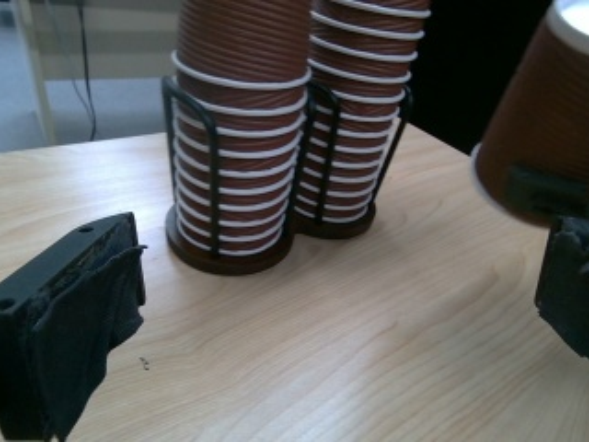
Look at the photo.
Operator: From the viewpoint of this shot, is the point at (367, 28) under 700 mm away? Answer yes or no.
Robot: yes
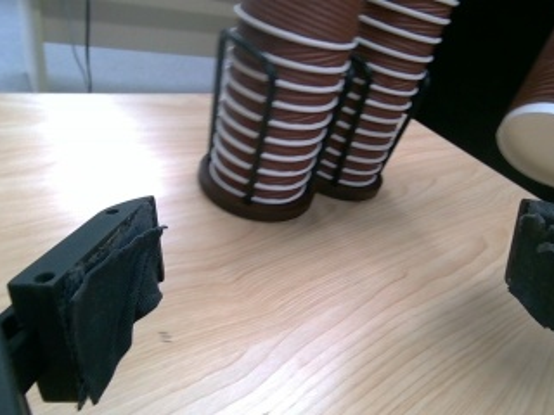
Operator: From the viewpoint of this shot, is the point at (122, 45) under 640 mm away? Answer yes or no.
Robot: no
